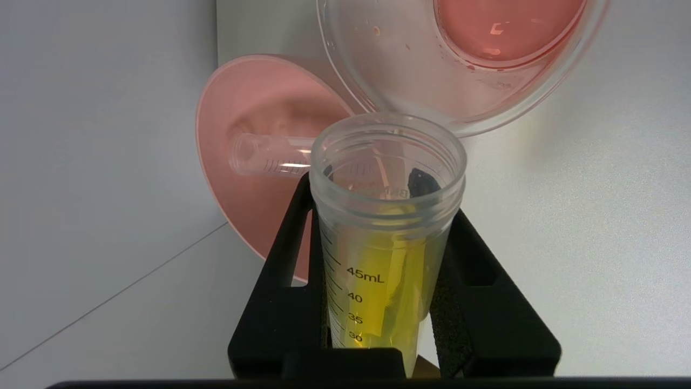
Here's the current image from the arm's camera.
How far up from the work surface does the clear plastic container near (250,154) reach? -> I'd say 60 mm.
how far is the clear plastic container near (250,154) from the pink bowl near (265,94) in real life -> Close to 44 mm.
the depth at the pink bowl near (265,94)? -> Maybe 240 mm.
